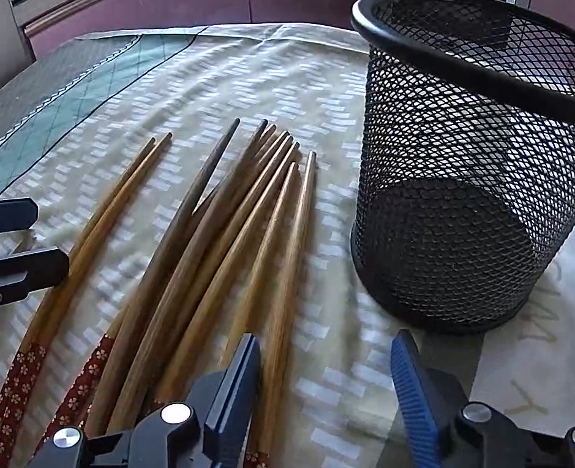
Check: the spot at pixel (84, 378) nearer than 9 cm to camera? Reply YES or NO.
NO
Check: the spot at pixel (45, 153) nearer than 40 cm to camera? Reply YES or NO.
YES
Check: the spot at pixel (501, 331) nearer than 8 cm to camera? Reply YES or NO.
NO
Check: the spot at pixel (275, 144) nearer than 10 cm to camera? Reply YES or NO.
NO
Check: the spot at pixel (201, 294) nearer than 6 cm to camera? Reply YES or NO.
NO
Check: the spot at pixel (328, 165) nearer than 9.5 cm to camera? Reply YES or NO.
NO
